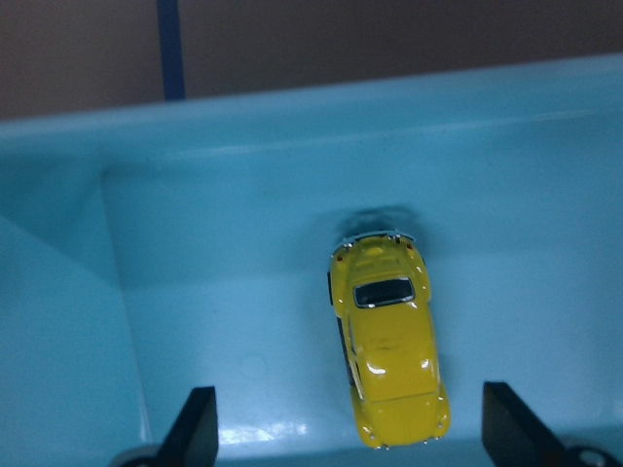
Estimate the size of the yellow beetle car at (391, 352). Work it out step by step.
Actual span: about 10.0 cm
Endpoints: (368, 232), (410, 444)
Span in pixels = sqrt((410 - 368)^2 + (444 - 232)^2) = 216 px
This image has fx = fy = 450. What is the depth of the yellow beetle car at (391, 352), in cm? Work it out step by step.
Distance from the camera = focal length * actual span / span in pixels = 450 * 10.0 / 216 = 20.8 cm
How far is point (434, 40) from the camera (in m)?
0.212
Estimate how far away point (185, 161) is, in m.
0.221
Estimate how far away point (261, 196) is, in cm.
22.2
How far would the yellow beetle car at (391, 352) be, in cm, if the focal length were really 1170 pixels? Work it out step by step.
Distance from the camera = focal length * actual span / span in pixels = 1170 * 10.0 / 216 = 54.2 cm
